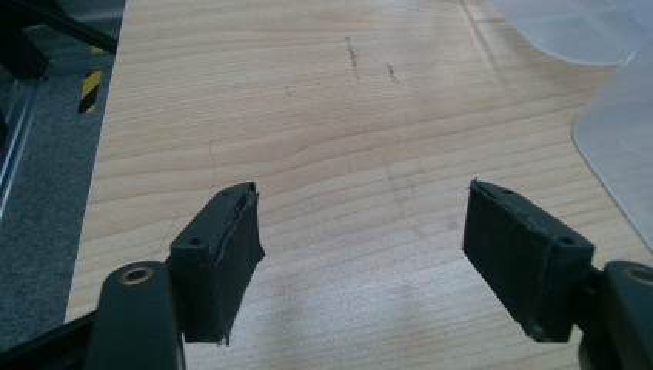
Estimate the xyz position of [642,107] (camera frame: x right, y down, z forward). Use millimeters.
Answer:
(161, -39, 168)

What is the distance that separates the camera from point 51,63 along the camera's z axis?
1.173m

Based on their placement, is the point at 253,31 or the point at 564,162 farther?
the point at 253,31

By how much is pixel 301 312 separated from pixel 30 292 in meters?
0.962

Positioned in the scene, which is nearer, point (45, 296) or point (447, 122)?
point (447, 122)

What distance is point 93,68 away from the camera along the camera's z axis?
1.159 meters

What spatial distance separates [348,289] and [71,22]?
1292 mm

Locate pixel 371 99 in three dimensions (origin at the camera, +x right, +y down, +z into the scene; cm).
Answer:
(2.7, -4.9, 19.2)

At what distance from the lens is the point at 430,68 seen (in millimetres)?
204

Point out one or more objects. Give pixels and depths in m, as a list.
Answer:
- case (615, 139): 0.167 m

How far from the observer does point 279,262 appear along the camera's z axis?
0.467ft

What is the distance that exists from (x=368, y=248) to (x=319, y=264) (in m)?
0.022

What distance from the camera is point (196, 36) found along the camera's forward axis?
8.86 inches

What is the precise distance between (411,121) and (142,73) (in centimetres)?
16.7

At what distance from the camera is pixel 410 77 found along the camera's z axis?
200mm

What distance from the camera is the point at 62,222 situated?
0.865 meters

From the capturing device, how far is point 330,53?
8.39 inches

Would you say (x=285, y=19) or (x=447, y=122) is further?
(x=285, y=19)
